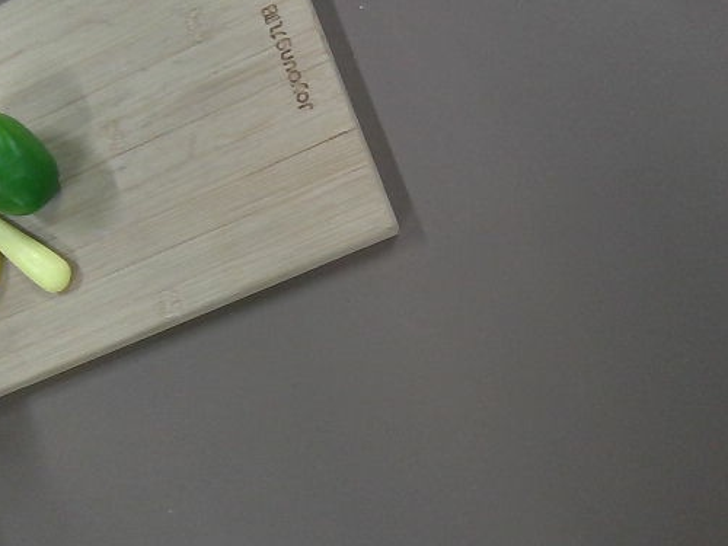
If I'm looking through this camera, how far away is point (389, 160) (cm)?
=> 40.5 cm
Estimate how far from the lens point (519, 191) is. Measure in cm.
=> 38.8 cm
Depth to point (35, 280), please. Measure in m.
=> 0.420 m
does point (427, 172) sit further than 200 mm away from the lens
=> yes
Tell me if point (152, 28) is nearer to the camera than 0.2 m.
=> no
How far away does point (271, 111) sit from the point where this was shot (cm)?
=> 40.7 cm
